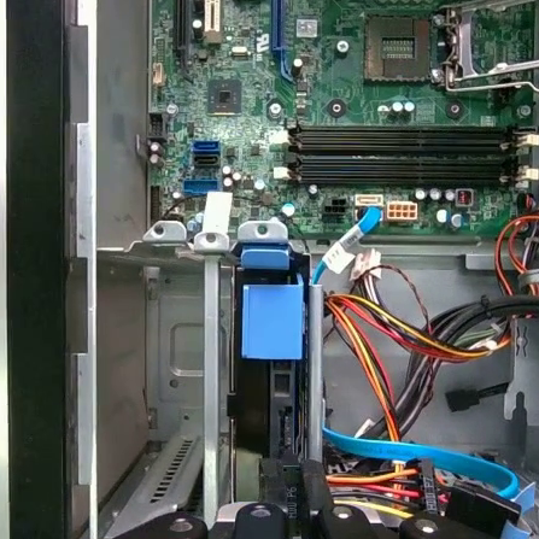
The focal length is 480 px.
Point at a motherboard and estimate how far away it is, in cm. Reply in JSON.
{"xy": [310, 109], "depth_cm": 30.6}
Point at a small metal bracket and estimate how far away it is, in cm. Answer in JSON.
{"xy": [461, 72], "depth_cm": 29.9}
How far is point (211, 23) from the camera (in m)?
0.296
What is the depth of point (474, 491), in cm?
12.4
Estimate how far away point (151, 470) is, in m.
0.256
